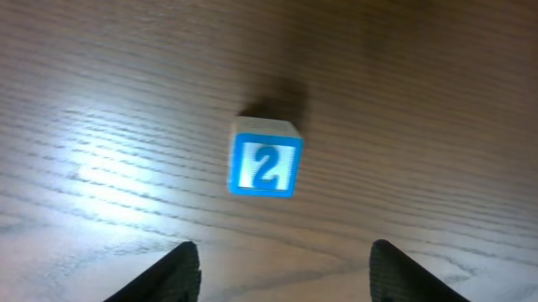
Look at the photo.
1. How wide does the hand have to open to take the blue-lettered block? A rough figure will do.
3 cm
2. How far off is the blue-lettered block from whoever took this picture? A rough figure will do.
13 cm
